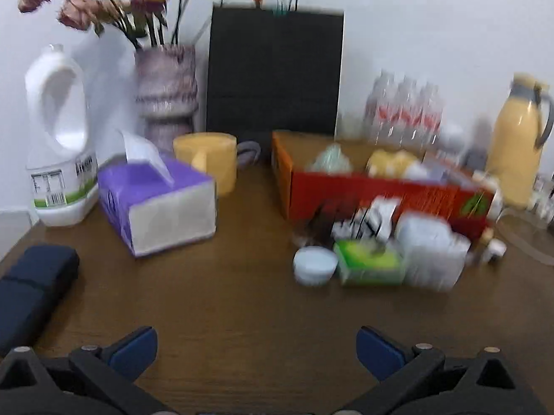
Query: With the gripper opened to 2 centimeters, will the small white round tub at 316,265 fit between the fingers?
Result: No
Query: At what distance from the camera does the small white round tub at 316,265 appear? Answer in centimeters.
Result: 28.4
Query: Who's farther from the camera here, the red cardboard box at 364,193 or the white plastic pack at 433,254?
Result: red cardboard box
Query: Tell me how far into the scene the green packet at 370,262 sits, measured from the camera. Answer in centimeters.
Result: 28.7
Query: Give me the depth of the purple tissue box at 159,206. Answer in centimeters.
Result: 29.1
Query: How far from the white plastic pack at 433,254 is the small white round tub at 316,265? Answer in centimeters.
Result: 12.0
